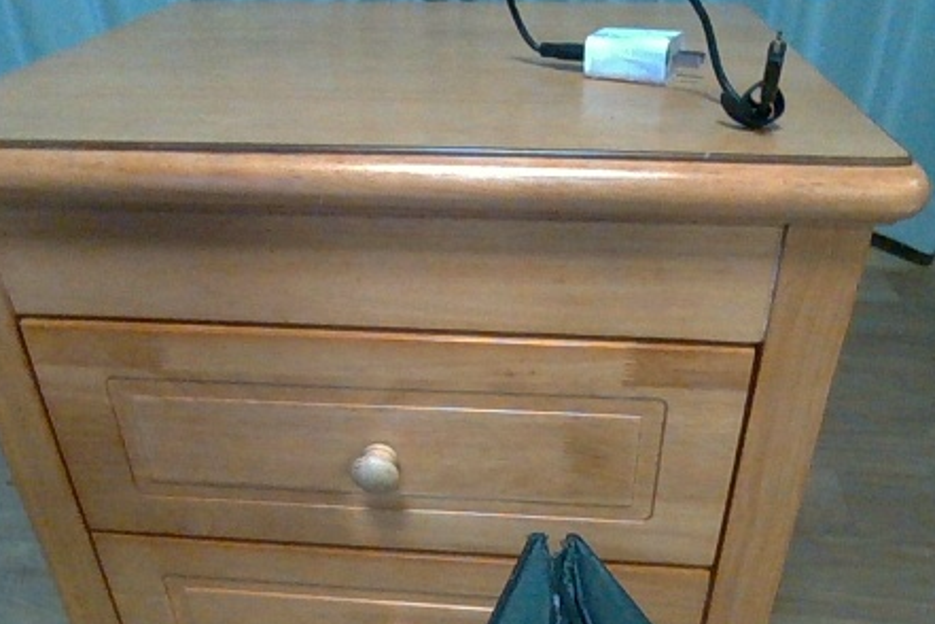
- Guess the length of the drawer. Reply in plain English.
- My estimate is 369 mm.
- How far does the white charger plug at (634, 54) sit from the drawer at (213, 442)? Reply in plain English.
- It comes to 312 mm.
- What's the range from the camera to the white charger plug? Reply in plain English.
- Around 455 mm.
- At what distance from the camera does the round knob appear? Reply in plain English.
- Looks like 437 mm.
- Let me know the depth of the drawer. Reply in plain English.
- 463 mm.
